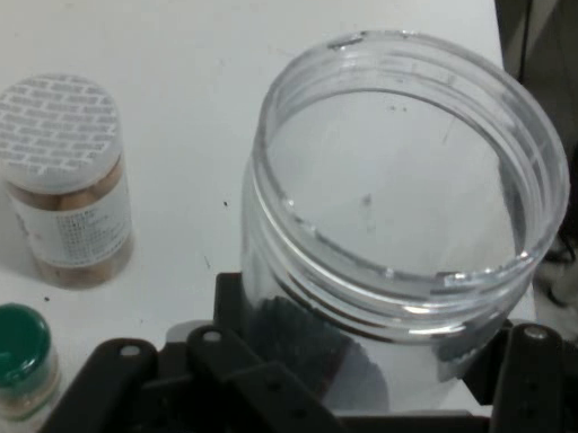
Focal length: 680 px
object width the jar at column 52, row 126 - 58 millimetres
the jar at column 52, row 126 depth - 332 millimetres
